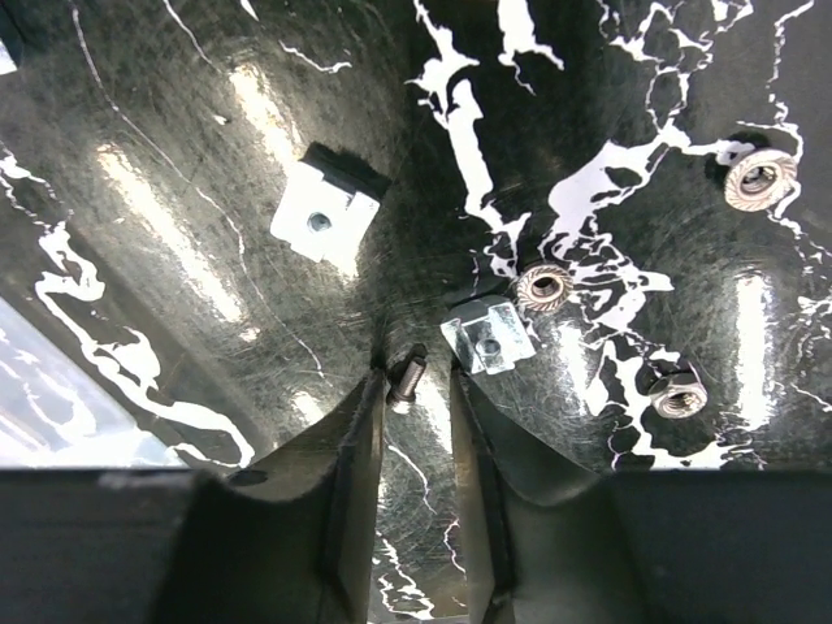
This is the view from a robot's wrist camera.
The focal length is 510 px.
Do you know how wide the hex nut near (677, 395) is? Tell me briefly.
A gripper closing on the hex nut near (677, 395) needs an opening of about 0.5 inches.
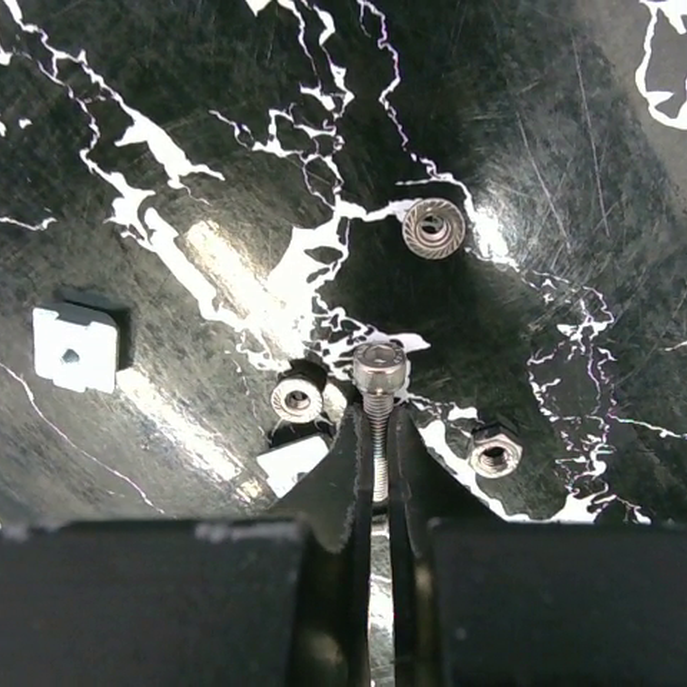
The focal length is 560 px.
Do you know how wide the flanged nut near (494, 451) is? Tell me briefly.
A gripper closing on the flanged nut near (494, 451) needs an opening of about 0.5 inches.
